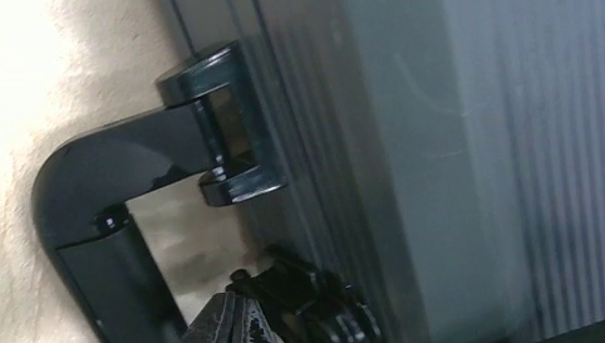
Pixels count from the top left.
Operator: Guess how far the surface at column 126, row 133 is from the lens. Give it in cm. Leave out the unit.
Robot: 12.9
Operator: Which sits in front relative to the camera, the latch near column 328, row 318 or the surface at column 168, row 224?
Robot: latch near column 328, row 318
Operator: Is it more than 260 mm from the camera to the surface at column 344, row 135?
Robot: Nope
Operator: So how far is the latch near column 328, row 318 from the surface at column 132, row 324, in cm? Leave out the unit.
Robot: 6.1
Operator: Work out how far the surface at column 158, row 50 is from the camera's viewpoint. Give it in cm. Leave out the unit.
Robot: 16.5
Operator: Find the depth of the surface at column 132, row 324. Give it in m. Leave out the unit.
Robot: 0.152
